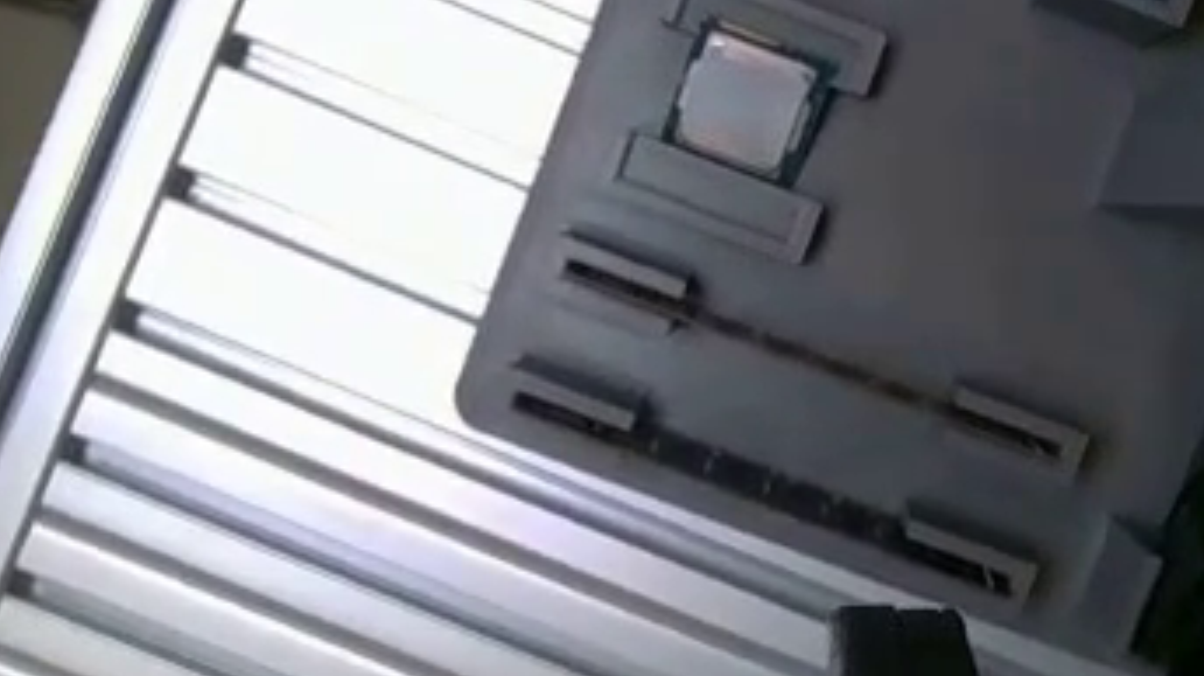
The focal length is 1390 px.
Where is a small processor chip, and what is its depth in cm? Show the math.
Position in the image: (740, 99)
Endpoints: (685, 81), (809, 130)
Size in the image = sqrt((809 - 685)^2 + (130 - 81)^2) = 133 px
Real size: about 3.5 cm
Distance = focal length * real size / size in the image = 1390 * 3.5 / 133 = 36.6 cm
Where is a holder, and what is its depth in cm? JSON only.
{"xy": [1079, 320], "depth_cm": 37.1}
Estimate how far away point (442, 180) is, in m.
0.375
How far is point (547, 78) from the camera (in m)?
0.375
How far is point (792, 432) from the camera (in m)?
0.370
